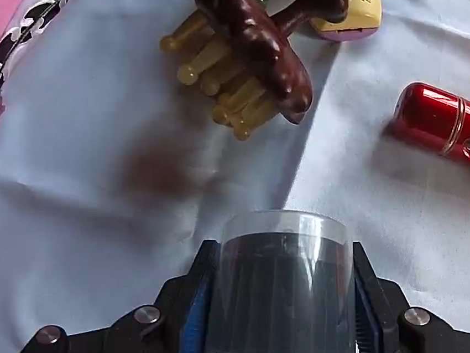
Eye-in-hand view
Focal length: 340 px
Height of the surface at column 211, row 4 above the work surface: 5.5 centimetres
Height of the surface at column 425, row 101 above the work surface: 2.0 centimetres
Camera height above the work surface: 12.5 centimetres
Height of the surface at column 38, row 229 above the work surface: 0.0 centimetres
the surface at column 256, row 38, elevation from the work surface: 5.1 centimetres
